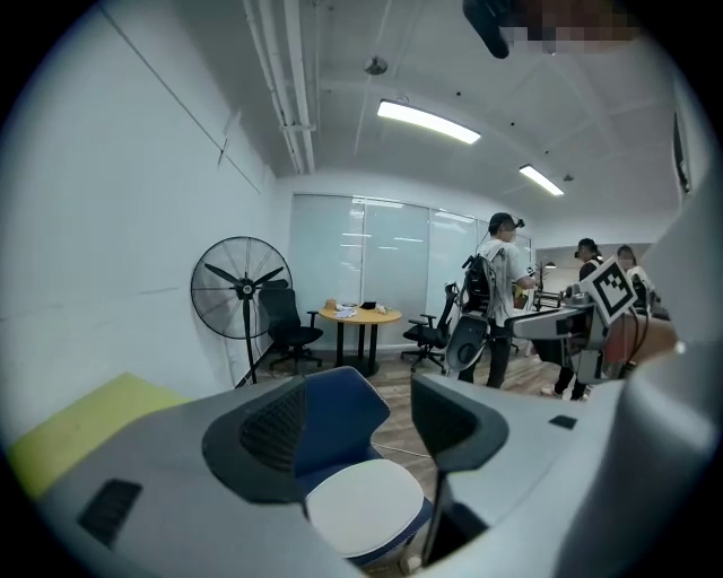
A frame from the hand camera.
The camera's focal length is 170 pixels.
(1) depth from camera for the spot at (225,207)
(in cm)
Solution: I'd estimate 117.5 cm.
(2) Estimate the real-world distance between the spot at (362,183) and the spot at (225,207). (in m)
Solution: It's about 2.055 m.
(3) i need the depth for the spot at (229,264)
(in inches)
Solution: It's roughly 42.6 in from the lens.
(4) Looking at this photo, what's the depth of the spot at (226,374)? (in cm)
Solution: Close to 123.0 cm.
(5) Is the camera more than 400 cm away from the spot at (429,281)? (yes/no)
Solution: No.
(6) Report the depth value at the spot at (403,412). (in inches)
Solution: Roughly 52.7 in.
